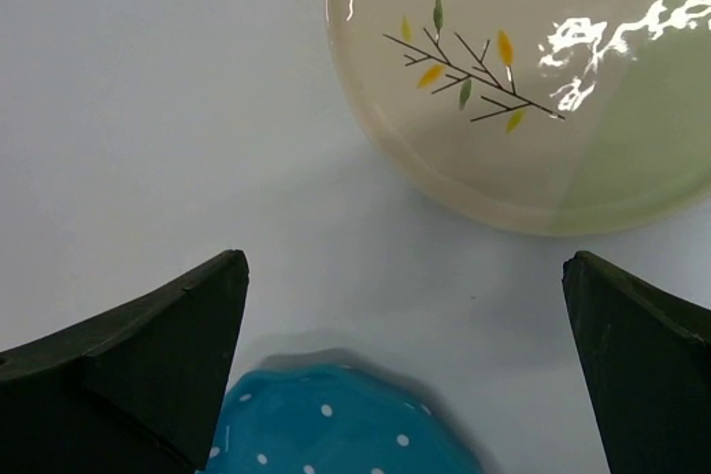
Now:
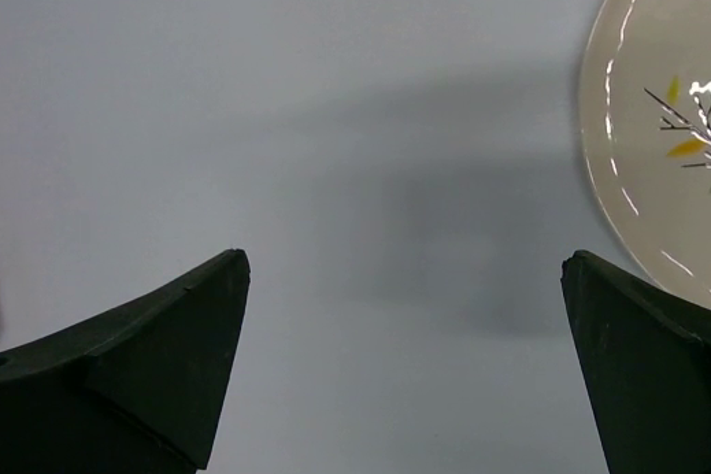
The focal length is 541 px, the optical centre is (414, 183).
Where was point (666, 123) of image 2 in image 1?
[409, 59]
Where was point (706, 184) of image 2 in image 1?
[454, 102]
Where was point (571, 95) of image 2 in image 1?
[333, 58]
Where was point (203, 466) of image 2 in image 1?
on the gripper
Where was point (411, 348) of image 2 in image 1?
[278, 325]
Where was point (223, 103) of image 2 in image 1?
[80, 148]
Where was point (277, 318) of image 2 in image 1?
hidden
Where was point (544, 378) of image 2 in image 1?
[388, 322]
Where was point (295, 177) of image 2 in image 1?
[149, 197]
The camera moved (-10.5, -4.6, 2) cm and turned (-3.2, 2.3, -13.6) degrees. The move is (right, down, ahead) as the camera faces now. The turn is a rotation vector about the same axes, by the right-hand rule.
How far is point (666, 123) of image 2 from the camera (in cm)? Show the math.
Same point in image 1: (409, 59)
Lens distortion: small
Without the rotation = (409, 59) rotated by (3.2, -2.3, 13.6) degrees = (421, 27)
Shift in x = 421 − 666 = -245 px
Pixels from centre = 421 − 414 = 7 px
Depth = (focal length × move right − pixels from centre × move ahead) ÷ shift = (541 × (-10.5) − 7 × 2) ÷ (-245) = (-5680.5 − 14) ÷ (-245) = -5694.5 ÷ (-245) = 23.2 cm
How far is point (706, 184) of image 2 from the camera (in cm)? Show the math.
Same point in image 1: (454, 102)
Lens distortion: small
Without the rotation = (454, 102) rotated by (3.2, -2.3, 13.6) degrees = (454, 81)
Shift in x = 454 − 706 = -252 px
Pixels from centre = 454 − 414 = 40 px
Depth = (focal length × move right − pixels from centre × move ahead) ÷ shift = (541 × (-10.5) − 40 × 2) ÷ (-252) = (-5680.5 − 80) ÷ (-252) = -5760.5 ÷ (-252) = 22.9 cm
